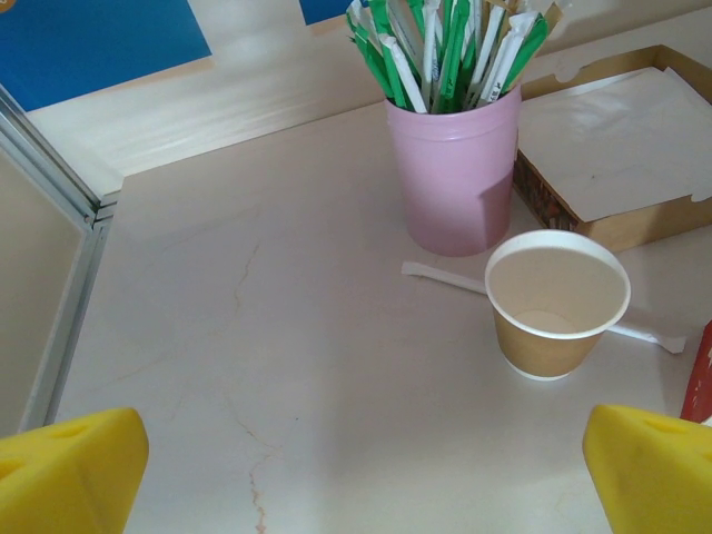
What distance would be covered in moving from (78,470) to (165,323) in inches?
16.09

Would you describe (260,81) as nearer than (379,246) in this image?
No

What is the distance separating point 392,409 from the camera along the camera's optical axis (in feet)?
1.137

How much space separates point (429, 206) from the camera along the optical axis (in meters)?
0.392

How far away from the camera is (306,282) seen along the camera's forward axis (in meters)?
0.447

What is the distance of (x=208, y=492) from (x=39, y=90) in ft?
1.730

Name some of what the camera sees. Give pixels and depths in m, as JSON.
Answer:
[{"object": "white wrapped straw", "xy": [445, 278], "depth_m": 0.410}, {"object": "takeout coffee cup", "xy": [557, 300], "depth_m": 0.351}]

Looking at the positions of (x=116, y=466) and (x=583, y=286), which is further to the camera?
(x=583, y=286)

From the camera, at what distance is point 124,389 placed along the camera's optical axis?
413 mm

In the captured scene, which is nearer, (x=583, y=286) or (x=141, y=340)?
(x=583, y=286)

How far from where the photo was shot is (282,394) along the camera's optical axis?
37.5 centimetres

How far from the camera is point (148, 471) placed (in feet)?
1.172

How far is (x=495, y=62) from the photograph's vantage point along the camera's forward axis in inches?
11.62

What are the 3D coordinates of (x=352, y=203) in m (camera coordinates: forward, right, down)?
(0.507, -0.005, -0.073)

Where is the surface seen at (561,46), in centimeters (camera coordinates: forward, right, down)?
(62.2, 29.3, -31.6)

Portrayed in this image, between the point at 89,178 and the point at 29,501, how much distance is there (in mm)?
694

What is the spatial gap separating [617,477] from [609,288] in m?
0.237

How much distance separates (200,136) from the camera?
2.054 ft
